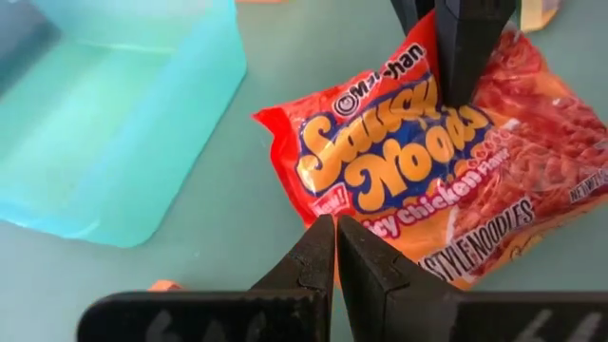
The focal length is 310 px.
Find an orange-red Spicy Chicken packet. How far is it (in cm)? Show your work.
Position in the image: (459, 180)
Edges: (338, 214), (565, 84)
Apparent size = √((565 − 338)² + (214 − 84)²) = 262 px
Actual size ≈ 11.0 cm
Distance from the camera = focal length × actual size ÷ apparent size = 310 × 11.0 ÷ 262 = 13.0 cm
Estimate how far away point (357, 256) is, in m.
0.074
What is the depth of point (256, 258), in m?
0.176
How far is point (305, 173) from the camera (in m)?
0.131
